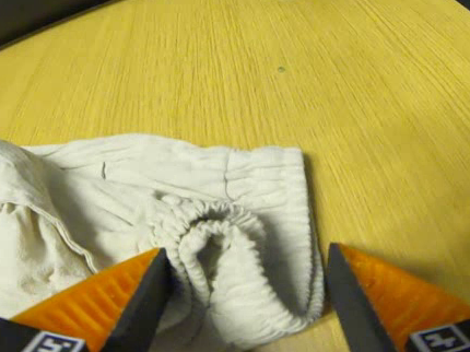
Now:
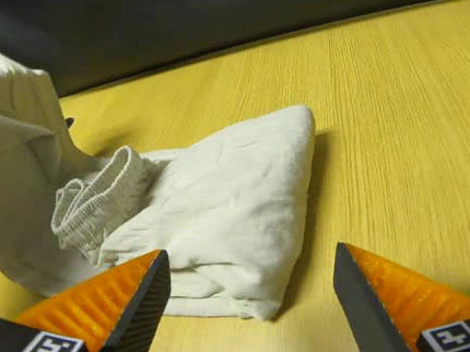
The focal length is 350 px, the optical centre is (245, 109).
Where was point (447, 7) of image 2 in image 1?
out of view
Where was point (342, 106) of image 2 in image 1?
[18, 111]
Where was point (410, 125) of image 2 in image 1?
[60, 128]
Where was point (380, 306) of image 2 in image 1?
on the gripper
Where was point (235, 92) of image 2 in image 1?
out of view
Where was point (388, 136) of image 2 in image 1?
[35, 142]
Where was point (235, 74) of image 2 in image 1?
out of view
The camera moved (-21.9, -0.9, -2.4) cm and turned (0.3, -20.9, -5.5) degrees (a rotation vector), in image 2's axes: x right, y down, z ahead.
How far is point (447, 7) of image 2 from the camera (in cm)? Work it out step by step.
Same point in image 1: out of view, so can't triangulate
Depth by eye ≈ 46.8 cm
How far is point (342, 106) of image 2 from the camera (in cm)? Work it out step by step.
Same point in image 1: (18, 111)
Lens distortion: too large to triangulate
Depth by eye ≈ 39.3 cm
